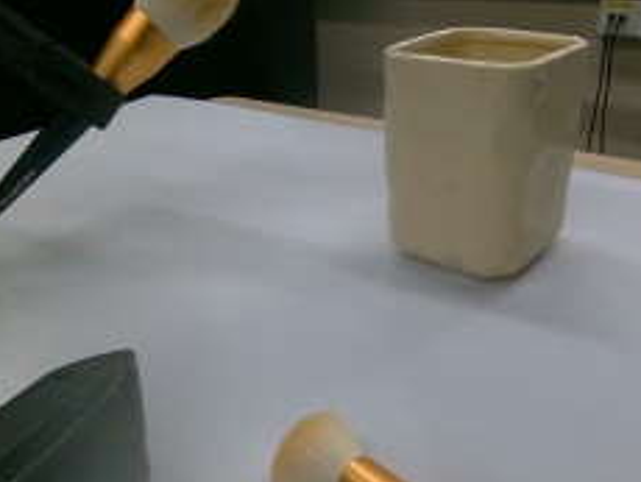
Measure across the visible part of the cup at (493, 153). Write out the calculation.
Actual size ≈ 9.5 cm
Endpoints: (385, 153), (572, 153)
Apparent size = 572 − 385 = 187 px
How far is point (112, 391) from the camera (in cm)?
7.7
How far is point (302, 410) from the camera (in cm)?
24.3
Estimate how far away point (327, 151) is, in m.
0.501
